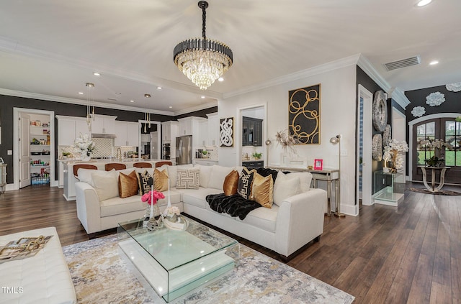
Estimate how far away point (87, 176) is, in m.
3.408
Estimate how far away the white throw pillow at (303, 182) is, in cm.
295.1
